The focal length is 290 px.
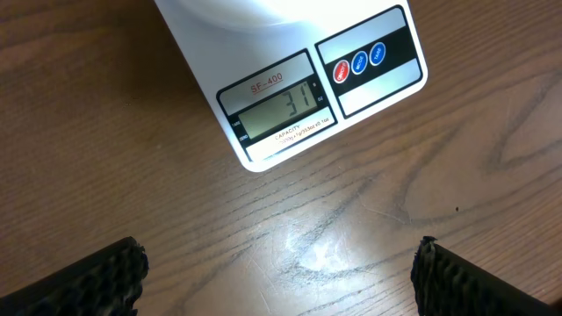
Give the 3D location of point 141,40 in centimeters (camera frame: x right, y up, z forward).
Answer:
(-9.7, 8.0, 19.2)

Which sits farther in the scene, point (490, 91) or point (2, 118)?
point (490, 91)

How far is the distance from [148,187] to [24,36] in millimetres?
124

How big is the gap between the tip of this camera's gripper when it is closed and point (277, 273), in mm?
142

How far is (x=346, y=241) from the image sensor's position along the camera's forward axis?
0.755 feet

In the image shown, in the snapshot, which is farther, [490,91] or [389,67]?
[490,91]

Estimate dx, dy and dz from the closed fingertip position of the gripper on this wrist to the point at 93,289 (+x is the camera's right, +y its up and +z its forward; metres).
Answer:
(-0.048, 0.000, -0.023)

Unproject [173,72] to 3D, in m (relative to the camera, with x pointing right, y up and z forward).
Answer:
(-0.077, 0.060, 0.198)

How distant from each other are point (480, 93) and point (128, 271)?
27.0 centimetres

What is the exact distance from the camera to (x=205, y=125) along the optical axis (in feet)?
0.671

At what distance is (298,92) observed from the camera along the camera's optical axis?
192 millimetres

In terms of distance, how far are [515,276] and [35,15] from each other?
0.428 metres

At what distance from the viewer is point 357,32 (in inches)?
7.50

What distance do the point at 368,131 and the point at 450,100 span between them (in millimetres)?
74

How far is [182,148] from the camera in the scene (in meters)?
0.204

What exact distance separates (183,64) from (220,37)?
0.128ft

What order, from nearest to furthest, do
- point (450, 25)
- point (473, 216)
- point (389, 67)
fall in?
point (389, 67) < point (450, 25) < point (473, 216)

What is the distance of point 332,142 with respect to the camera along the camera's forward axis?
0.719ft

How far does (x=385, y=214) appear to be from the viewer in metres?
0.232

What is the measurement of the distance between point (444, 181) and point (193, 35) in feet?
0.724

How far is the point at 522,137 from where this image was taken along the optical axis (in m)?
0.242

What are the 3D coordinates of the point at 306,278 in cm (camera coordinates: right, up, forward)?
(1.9, -9.7, 22.9)

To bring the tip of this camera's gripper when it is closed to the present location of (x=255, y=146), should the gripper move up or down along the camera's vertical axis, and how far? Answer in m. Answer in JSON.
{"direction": "up", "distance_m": 0.042}

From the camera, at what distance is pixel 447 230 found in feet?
0.794

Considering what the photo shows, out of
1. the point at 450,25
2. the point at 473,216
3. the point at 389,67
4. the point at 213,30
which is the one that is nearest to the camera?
the point at 213,30

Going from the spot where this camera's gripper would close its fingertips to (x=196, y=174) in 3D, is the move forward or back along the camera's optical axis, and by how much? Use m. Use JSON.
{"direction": "forward", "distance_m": 0.112}
